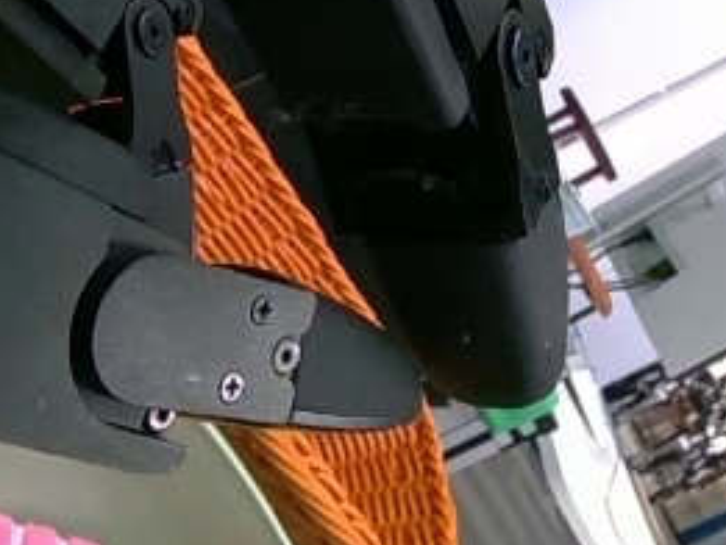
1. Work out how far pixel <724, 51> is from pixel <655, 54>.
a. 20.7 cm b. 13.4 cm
b
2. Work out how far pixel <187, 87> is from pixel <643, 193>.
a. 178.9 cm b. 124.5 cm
b
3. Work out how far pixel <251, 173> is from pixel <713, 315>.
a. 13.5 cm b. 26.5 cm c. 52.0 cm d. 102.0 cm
d
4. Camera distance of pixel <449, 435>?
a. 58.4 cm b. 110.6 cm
b
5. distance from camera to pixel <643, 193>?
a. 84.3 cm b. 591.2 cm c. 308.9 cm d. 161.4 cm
d
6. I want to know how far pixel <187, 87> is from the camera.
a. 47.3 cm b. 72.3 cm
a
